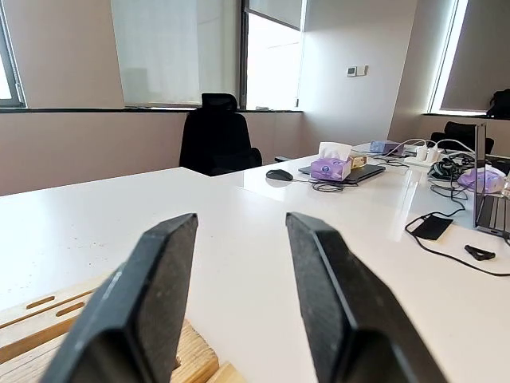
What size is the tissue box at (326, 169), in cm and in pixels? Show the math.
Physical span ≈ 13.5 cm
Opposite edges: (311, 169), (351, 169)
Span in the image = 351 - 311 = 40 px
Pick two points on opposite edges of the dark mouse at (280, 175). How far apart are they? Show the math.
Physical span ≈ 9.3 cm
Opposite edges: (266, 175), (292, 175)
Span in the image = 292 - 266 = 26 px
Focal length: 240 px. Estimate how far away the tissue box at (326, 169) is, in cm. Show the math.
Depth = focal length · physical span / span in the image = 240 · 13.5 / 40 = 81.0 cm
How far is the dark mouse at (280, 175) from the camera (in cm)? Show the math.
Depth = focal length · physical span / span in the image = 240 · 9.3 / 26 = 85.8 cm
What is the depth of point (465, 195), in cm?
74.3
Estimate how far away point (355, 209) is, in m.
0.643
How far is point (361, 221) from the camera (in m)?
0.576
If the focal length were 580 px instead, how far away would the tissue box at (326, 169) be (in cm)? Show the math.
Depth = focal length · physical span / span in the image = 580 · 13.5 / 40 = 195.8 cm
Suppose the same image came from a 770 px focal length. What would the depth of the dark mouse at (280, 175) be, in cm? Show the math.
Depth = focal length · physical span / span in the image = 770 · 9.3 / 26 = 275.4 cm
